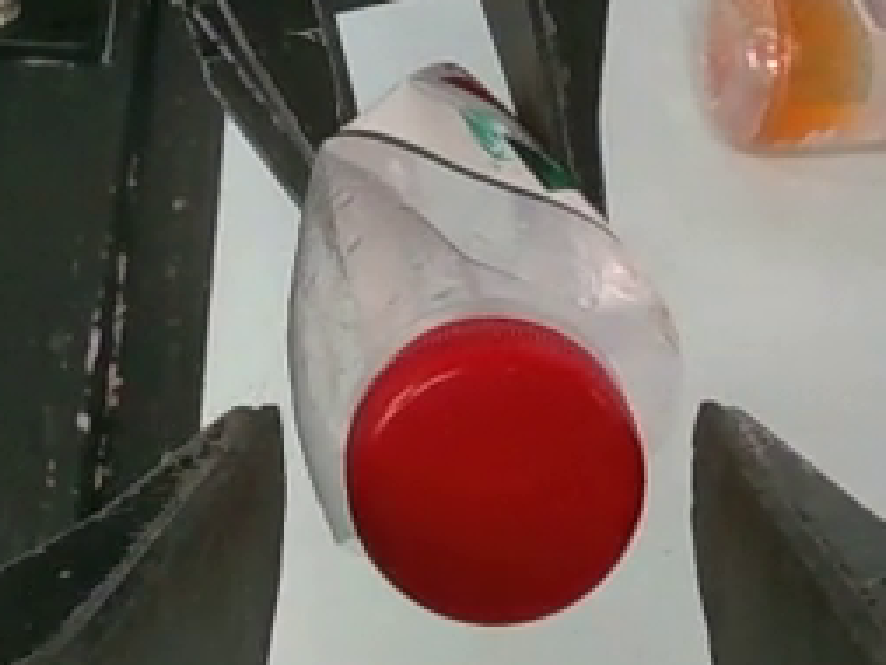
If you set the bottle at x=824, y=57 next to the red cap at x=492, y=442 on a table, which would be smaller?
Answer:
red cap
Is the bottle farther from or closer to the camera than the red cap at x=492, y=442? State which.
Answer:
farther
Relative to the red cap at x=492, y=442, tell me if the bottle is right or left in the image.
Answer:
right
